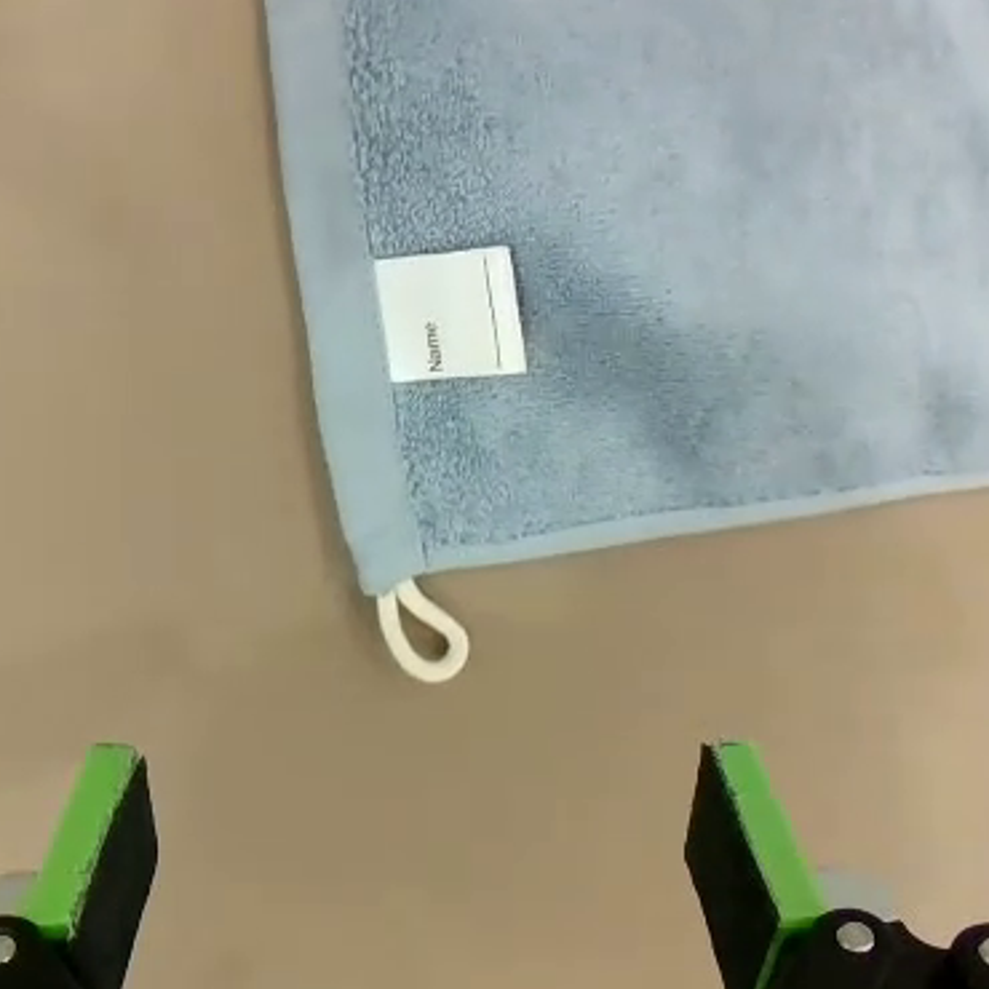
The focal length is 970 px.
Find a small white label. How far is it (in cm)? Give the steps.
Pixel: (447, 306)
Opposite edges: (383, 324), (516, 308)
Apparent size = sqrt((516 - 383)^2 + (324 - 308)^2) = 134 px
Actual size ≈ 3.3 cm
Distance = focal length * actual size / apparent size = 970 * 3.3 / 134 = 23.9 cm
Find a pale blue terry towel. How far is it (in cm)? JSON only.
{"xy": [845, 151], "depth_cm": 23.2}
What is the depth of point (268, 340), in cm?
23.6
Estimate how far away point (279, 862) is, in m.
0.28
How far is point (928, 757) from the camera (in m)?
0.30
